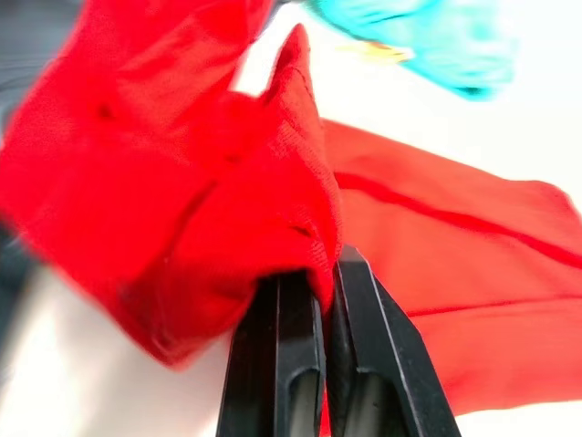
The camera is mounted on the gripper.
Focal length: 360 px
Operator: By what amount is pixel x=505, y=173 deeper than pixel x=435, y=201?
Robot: 8.6 centimetres
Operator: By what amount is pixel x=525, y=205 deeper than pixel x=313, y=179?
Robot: 21.7 centimetres
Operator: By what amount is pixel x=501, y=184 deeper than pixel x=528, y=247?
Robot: 4.4 centimetres
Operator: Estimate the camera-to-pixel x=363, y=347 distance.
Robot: 6.1 centimetres
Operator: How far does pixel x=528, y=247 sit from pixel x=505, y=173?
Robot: 11.1 centimetres
